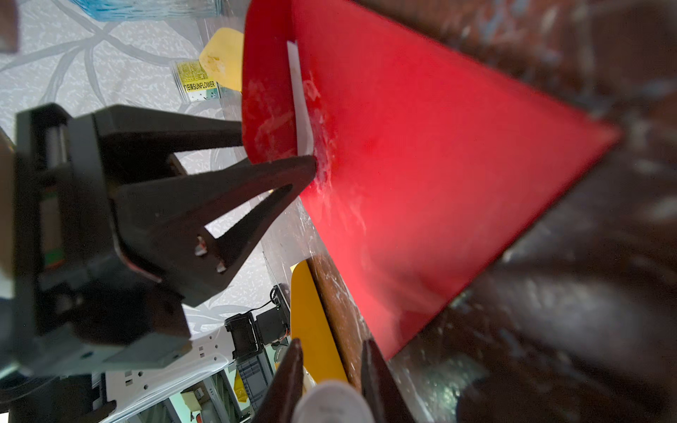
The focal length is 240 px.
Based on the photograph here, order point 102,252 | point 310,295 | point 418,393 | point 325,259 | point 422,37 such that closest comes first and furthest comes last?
point 422,37 → point 102,252 → point 418,393 → point 325,259 → point 310,295

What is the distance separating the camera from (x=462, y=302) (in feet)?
0.201

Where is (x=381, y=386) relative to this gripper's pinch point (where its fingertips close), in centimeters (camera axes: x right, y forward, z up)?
(1.4, -2.7, 0.4)

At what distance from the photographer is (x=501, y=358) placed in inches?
2.18

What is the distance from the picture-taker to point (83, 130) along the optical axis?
9.2 centimetres

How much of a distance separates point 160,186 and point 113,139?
33 mm

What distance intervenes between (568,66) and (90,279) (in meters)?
0.114

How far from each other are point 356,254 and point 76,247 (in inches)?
3.67

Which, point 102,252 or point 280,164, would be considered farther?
point 280,164

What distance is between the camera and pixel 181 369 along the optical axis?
38.3cm

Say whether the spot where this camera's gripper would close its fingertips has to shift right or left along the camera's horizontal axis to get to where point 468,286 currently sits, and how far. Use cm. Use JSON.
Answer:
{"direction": "right", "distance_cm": 3.3}

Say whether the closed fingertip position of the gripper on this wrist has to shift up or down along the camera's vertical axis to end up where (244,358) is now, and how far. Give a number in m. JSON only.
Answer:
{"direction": "down", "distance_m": 0.220}

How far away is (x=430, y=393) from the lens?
3.46 inches

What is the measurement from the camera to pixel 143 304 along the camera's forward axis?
0.084 metres

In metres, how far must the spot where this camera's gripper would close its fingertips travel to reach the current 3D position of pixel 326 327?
0.108

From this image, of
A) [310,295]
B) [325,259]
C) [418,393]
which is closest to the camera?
[418,393]

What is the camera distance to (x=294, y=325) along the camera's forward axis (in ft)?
0.587

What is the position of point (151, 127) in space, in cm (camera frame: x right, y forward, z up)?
(-7.5, 9.9, 3.3)

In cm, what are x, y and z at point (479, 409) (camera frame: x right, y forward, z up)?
(4.2, 6.6, -5.1)

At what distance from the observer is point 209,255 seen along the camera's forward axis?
106 millimetres

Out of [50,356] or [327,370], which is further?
[327,370]

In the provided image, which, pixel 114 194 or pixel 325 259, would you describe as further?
pixel 325 259

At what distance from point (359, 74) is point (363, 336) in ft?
0.405

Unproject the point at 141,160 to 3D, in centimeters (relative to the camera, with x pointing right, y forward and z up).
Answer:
(-8.2, 10.4, 2.1)

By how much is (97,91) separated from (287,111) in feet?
2.544

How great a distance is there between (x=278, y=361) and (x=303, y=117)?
96mm

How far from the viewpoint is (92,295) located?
72mm
